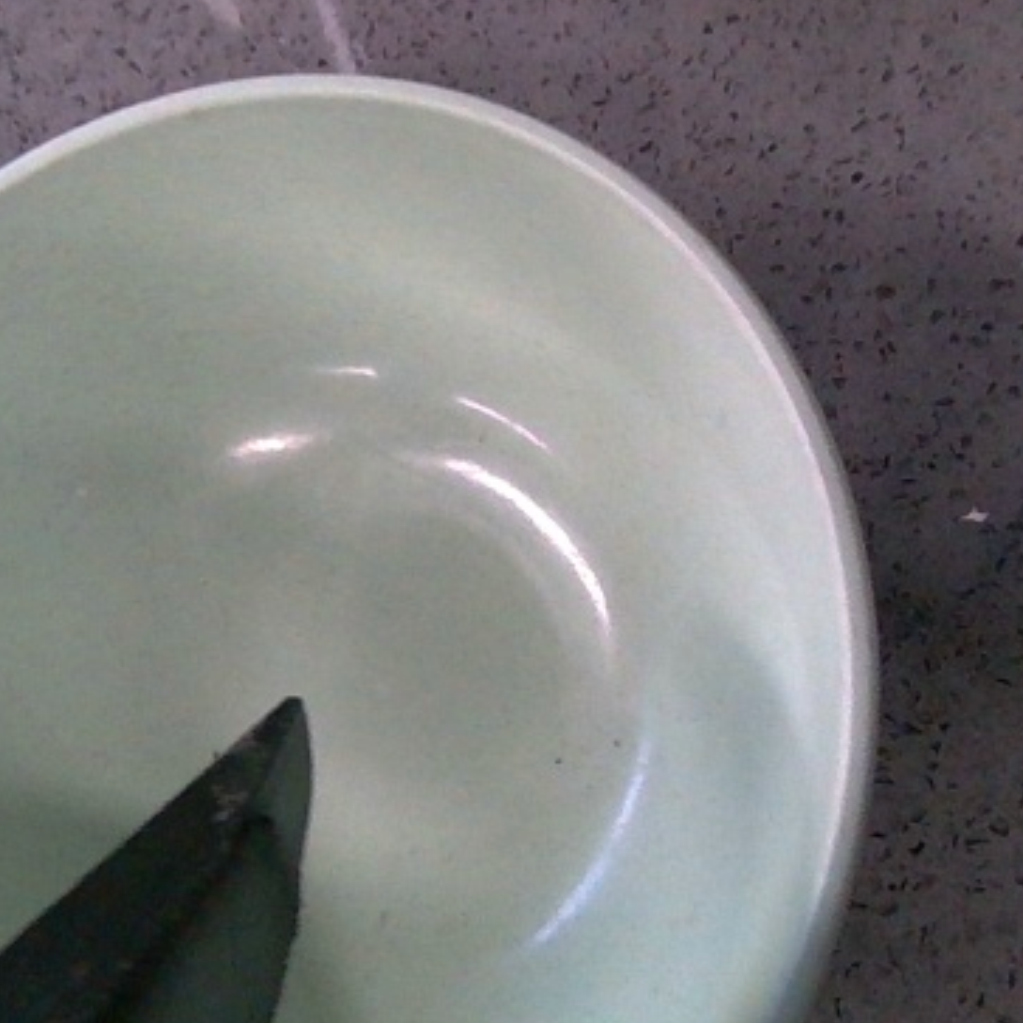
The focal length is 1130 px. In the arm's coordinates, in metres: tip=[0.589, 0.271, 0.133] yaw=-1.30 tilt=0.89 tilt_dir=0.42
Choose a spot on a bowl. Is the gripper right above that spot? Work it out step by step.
Bowl: pixel (249, 632)
Where the gripper would land: (687, 783)
Gap right in the image ≈ -0.068 m
Gap up in the image ≈ 0.024 m
Image right, in the arm's axes = (cos(yaw), sin(yaw)) = (cos(-1.30), sin(-1.30)) = (0.267, -0.964)
Image up, in the arm's axes = (-sin(yaw), cos(yaw)) = (0.964, 0.267)
Move = gap right × image right + gap up × image up = -0.068 × (0.267, -0.964) + 0.024 × (0.964, 0.267) = (0.005, 0.072) m
Goal = tip + move = (0.589, 0.271) + (0.005, 0.072) = (0.594, 0.343) m
Length of the move = √(0.005² + 0.072²) = 0.072 m
Lined up (within 0.02 m)? 0.072 ≥ 0.02, so no
